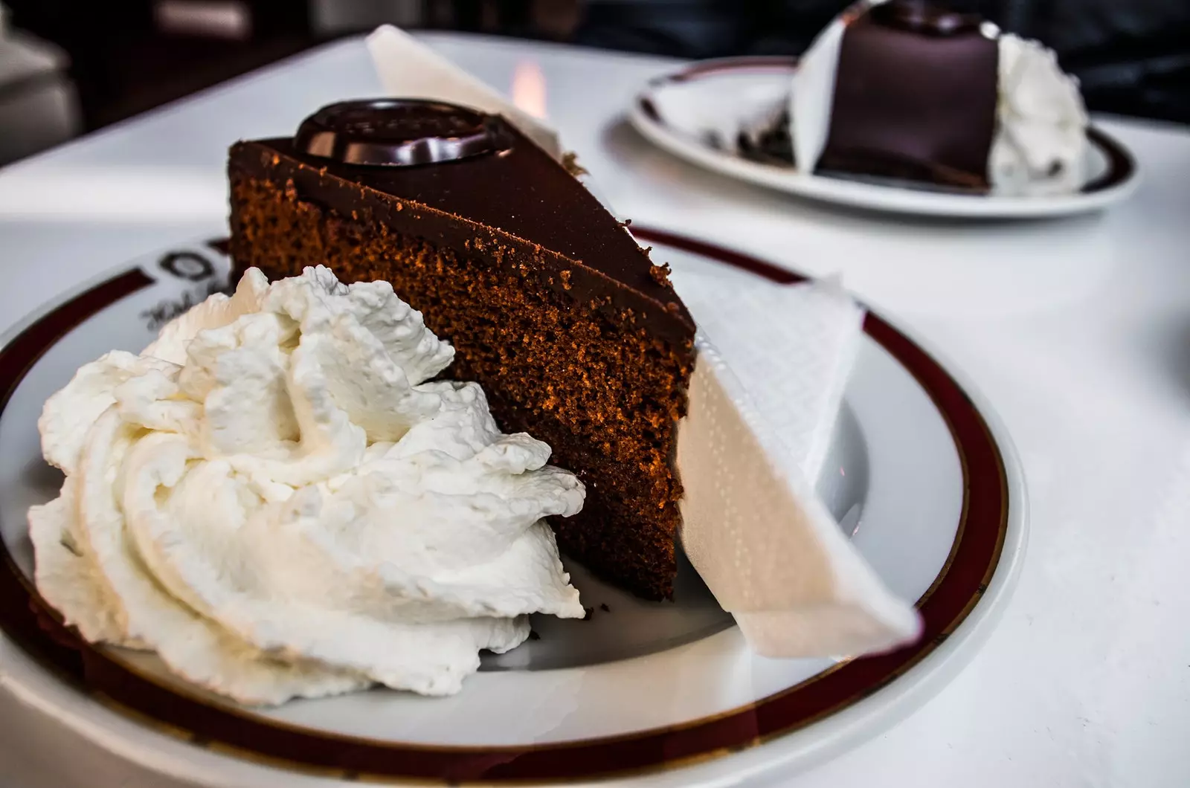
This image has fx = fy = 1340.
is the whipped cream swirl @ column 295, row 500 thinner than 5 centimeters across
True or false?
False

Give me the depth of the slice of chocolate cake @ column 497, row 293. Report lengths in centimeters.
Measured from the camera, the slice of chocolate cake @ column 497, row 293 is 24.9 centimeters away.

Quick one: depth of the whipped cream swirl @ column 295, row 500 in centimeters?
The whipped cream swirl @ column 295, row 500 is at a depth of 20.3 centimeters.

